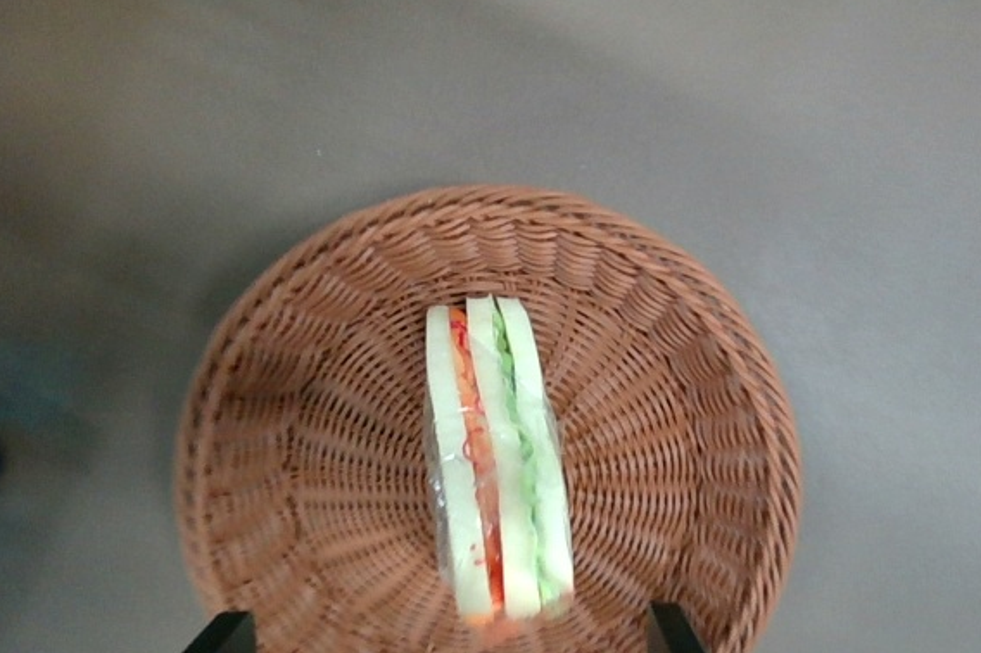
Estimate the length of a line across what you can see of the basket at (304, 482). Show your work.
Real size ≈ 29.1 cm
Edges: (177, 484), (800, 484)
Size in pixels = 800 − 177 = 623 px
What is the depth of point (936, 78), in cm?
34.4
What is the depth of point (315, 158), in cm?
33.7
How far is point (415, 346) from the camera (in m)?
0.339
